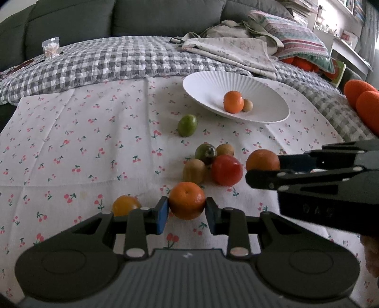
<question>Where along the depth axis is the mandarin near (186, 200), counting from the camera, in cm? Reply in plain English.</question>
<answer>The mandarin near (186, 200) appears at a camera distance of 14.3 cm.</answer>
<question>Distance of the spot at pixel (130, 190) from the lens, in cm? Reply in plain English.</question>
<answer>In camera coordinates, the spot at pixel (130, 190) has a depth of 19.1 cm.</answer>
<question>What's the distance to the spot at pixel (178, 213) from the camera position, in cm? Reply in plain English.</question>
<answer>Relative to the camera, the spot at pixel (178, 213) sits at a depth of 14.5 cm.</answer>
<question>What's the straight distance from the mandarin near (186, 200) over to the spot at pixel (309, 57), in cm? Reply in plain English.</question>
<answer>As the crow flies, the mandarin near (186, 200) to the spot at pixel (309, 57) is 81.6 cm.</answer>
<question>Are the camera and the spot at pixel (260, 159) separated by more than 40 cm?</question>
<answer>No.</answer>
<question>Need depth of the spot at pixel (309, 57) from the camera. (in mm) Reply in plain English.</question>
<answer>The spot at pixel (309, 57) is at a depth of 533 mm.</answer>
